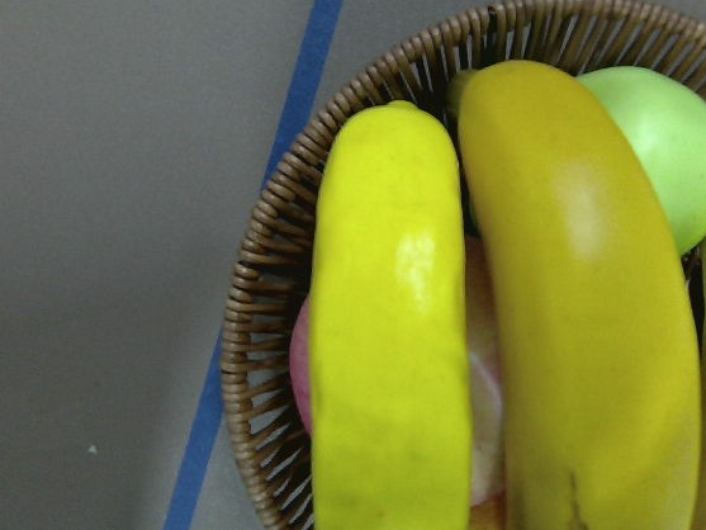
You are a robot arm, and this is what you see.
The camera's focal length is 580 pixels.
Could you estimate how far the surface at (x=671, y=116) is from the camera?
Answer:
Approximately 0.158 m.
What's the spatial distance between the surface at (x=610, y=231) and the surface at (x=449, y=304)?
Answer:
Looks like 0.036 m.
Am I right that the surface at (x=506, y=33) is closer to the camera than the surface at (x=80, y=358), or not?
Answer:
yes
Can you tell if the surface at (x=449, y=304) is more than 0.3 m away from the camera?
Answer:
no
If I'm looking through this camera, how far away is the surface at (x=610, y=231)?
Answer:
Around 0.119 m.
